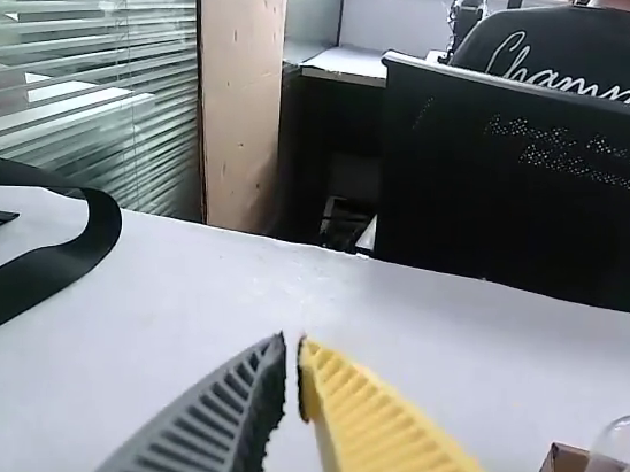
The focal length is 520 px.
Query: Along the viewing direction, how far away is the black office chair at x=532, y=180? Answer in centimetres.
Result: 50.6 centimetres
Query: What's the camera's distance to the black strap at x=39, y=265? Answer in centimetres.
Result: 43.2 centimetres
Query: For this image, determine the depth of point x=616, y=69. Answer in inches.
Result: 27.1 inches
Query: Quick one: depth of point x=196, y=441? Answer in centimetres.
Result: 8.9 centimetres
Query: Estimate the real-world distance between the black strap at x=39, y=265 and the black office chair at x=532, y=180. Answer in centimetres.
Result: 45.2 centimetres
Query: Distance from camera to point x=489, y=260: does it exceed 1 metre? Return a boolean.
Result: false
